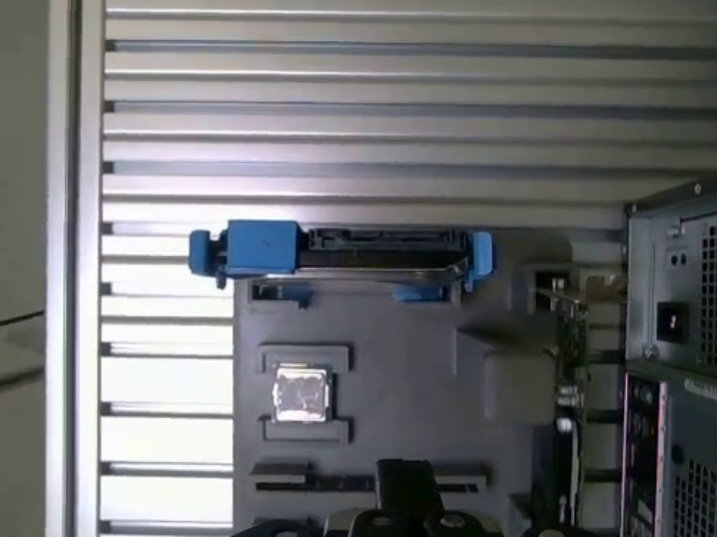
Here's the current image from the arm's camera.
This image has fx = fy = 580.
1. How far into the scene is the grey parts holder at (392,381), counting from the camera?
0.368 meters.
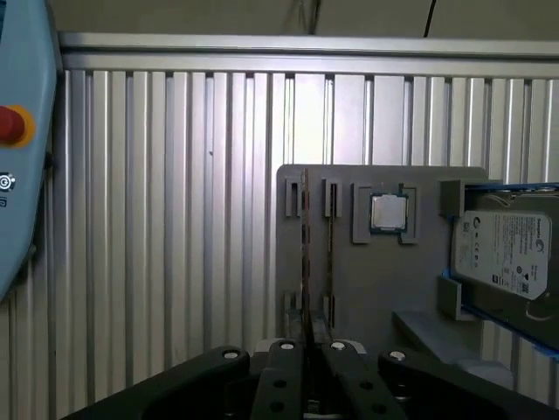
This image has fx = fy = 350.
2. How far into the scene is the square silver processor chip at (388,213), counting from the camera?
0.323 meters.
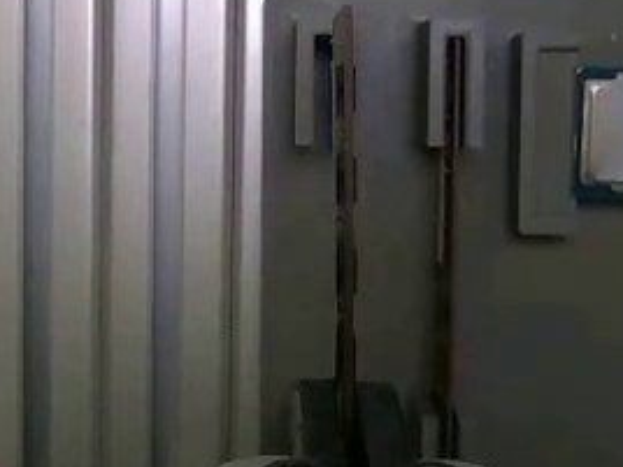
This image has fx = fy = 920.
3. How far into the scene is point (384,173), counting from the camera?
0.269 meters.
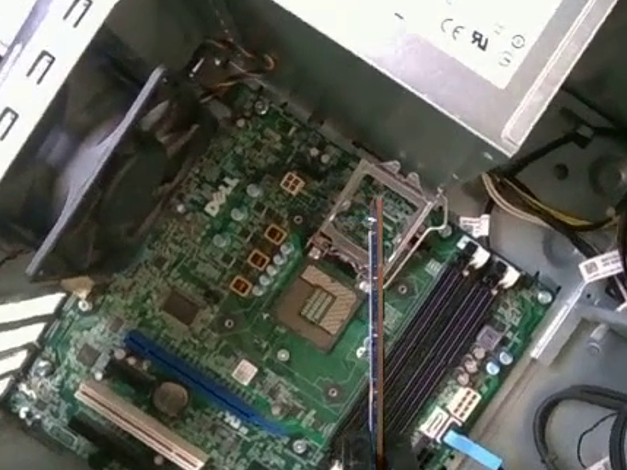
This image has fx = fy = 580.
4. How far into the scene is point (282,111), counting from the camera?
0.352 meters.
